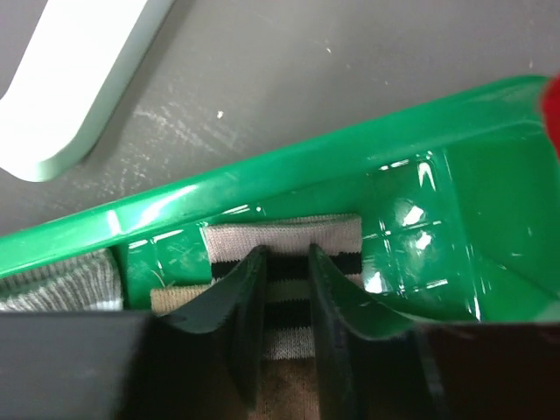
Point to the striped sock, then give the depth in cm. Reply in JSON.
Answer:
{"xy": [284, 229], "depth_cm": 13.8}

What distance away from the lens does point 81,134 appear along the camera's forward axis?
13.6cm

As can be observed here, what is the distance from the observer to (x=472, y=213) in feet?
0.445

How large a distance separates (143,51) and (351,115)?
0.089 m

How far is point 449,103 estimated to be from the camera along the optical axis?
8.2 centimetres

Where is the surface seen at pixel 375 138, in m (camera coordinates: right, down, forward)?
(0.022, -0.018, 0.084)

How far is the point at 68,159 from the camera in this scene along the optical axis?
0.139 metres

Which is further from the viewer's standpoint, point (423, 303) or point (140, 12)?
point (423, 303)

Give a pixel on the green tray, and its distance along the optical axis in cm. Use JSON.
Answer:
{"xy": [263, 179], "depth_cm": 8.7}

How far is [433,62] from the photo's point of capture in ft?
0.443

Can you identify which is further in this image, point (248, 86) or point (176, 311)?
point (248, 86)

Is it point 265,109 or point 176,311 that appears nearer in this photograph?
point 176,311

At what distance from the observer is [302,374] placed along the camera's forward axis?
5.20 inches

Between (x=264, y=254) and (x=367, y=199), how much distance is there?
4.9 centimetres

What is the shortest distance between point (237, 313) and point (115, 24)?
112 millimetres

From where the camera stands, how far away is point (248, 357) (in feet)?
0.314

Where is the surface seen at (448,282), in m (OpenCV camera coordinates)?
(0.072, 0.031, 0.149)

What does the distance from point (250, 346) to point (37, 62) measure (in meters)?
0.128

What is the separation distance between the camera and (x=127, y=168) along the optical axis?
0.152 metres
